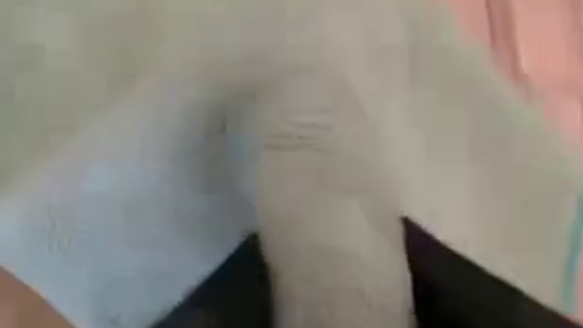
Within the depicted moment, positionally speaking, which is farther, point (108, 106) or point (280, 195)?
point (108, 106)

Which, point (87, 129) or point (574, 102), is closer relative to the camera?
point (87, 129)

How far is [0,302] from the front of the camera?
0.16 meters

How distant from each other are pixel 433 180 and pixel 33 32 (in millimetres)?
150

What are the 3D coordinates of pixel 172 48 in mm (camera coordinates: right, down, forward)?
(-38, -37, 194)

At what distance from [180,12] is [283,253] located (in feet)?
0.45

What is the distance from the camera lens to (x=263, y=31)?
0.703ft

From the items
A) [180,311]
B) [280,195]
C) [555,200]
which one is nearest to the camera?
[180,311]

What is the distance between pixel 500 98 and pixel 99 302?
7.54 inches

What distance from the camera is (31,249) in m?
0.16

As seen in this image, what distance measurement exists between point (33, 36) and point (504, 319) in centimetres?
15.6

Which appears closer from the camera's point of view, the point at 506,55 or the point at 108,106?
the point at 108,106

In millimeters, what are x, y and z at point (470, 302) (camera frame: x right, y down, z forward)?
(21, 16, 73)

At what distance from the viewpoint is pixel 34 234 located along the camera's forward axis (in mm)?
160

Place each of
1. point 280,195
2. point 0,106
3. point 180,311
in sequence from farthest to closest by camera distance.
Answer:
1. point 0,106
2. point 280,195
3. point 180,311

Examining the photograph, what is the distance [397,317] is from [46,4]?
0.491 ft

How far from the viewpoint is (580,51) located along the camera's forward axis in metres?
0.31

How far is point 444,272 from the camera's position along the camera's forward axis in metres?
0.08

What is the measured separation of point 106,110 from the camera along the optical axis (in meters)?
0.18

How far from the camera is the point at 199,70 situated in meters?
0.19

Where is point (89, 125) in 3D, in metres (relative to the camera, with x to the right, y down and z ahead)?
(-0.058, -0.011, 0.174)

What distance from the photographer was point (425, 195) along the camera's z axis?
0.759 ft

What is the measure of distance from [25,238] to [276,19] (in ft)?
0.38
